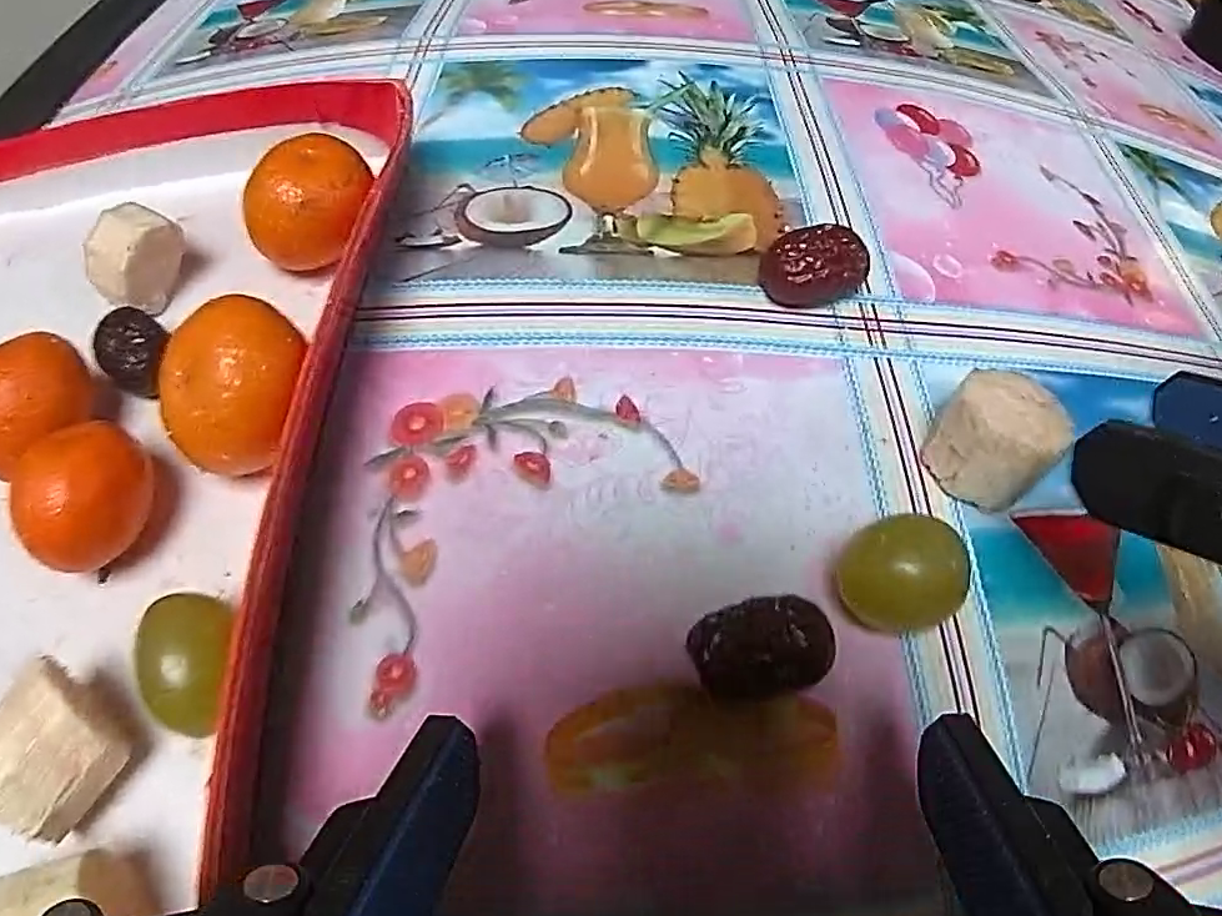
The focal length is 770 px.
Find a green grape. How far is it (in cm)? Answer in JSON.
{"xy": [905, 570], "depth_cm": 14.1}
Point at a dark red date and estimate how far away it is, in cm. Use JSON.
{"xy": [814, 267], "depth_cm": 18.4}
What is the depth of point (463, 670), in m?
0.14
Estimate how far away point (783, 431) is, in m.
0.17
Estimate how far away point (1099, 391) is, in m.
0.20
